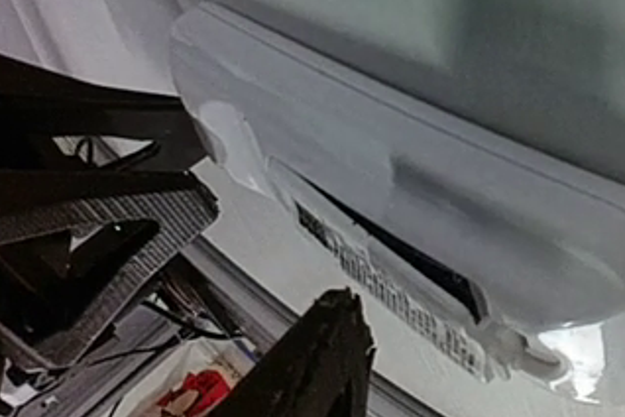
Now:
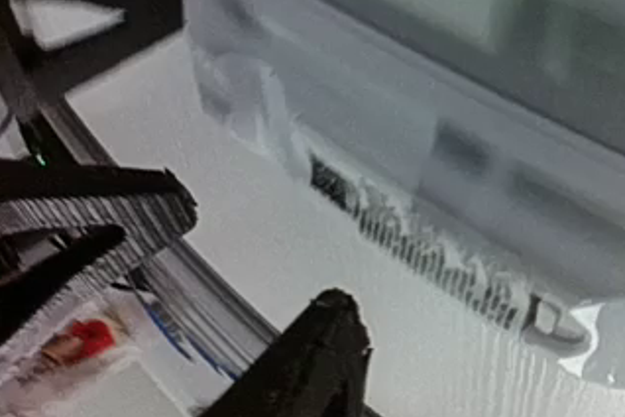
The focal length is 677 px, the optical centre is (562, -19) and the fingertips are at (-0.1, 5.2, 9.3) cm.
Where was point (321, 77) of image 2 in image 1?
[282, 117]
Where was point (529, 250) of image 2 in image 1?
[485, 278]
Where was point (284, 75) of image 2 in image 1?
[252, 120]
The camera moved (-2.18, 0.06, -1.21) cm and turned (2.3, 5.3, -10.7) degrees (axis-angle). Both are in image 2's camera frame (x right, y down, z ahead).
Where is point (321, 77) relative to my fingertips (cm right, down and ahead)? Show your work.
In image 1: (282, 117)
Lens distortion: too large to triangulate
Estimated depth ≈ 12.6 cm
Right of the camera ≈ -4.7 cm
Down from the camera ≈ 1.9 cm
From the fingertips = (right, down, depth) - fingertips = (-4.7, 1.9, 12.6) - (-0.1, 5.2, 9.3) = (-4.6, -3.3, 3.3) cm
Is that point where the fingertips would close? no
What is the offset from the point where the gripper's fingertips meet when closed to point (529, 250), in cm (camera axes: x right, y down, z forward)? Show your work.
In image 1: (485, 278)
Lens distortion: significant, but it mostly cancels in the depth
Without the rotation = (485, 278) rotated by (-2.3, -5.3, 10.7) degrees = (360, 291)
Shift in x = 360 - 529 = -169 px
Pixels from centre = 360 - 562 = -202 px
Depth = (focal length × move right - pixels from centre × move ahead) / shift = (677 × (-2.18) - (-202) × (-1.21)) / (-169) = (-1475.86 - 244.42) / (-169) = -1720.28 / (-169) = 10.2 cm
Right of the camera ≈ -0.5 cm
Down from the camera ≈ 4.3 cm
From the fingertips = (right, down, depth) - fingertips = (-0.5, 4.3, 10.2) - (-0.1, 5.2, 9.3) = (-0.4, -0.9, 0.9) cm
Is that point where the fingertips would close? maybe
